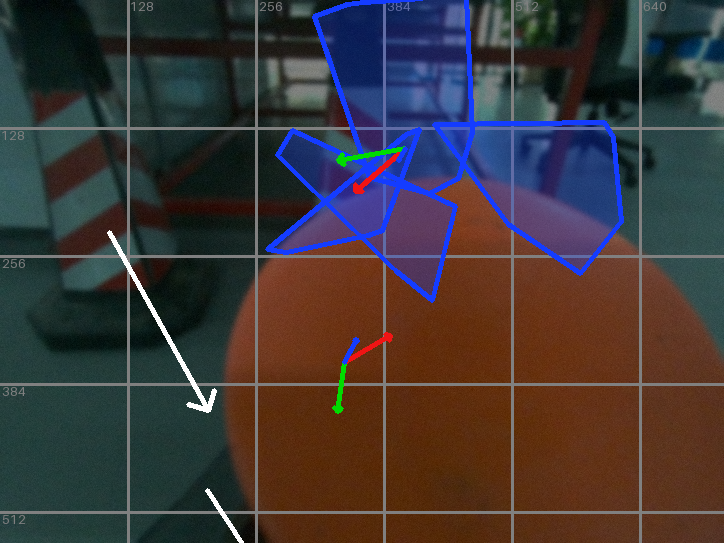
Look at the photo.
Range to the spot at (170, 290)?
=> 1.063 m
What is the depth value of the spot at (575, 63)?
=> 1.105 m
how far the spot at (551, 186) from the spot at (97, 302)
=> 1.182 m
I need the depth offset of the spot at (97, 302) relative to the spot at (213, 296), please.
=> -0.181 m
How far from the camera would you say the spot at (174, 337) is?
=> 1.017 m
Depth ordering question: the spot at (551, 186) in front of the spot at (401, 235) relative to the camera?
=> No
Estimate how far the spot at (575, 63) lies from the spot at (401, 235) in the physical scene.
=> 1.250 m
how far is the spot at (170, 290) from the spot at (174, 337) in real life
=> 0.119 m
